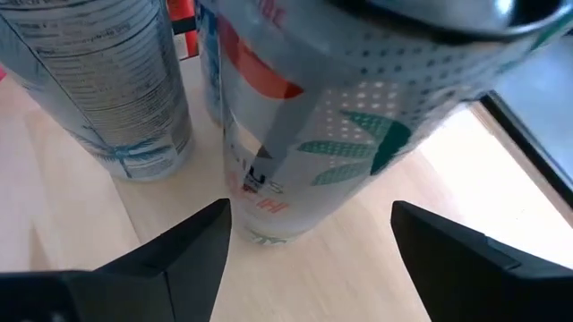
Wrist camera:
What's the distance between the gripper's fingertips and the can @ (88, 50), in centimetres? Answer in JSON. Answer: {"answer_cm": 8.9}
